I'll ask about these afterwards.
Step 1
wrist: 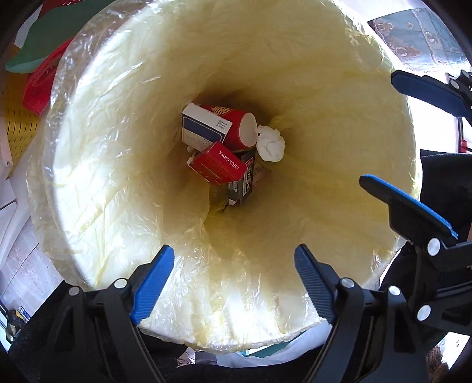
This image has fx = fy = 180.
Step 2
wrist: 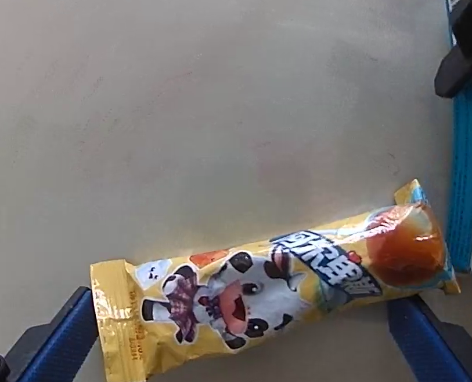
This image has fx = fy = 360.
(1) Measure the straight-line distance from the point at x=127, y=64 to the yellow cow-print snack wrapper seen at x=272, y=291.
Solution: Approximately 7.9cm.
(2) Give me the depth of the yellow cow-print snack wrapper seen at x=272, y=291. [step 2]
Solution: Approximately 8.8cm.
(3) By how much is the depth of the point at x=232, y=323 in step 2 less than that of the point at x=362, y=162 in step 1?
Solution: 3.7cm.
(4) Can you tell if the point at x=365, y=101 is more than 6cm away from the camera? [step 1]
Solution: Yes.
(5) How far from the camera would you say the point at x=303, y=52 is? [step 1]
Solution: Approximately 9.6cm.
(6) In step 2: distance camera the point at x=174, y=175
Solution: Approximately 10.0cm.
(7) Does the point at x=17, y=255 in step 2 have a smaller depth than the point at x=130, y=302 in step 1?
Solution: No.
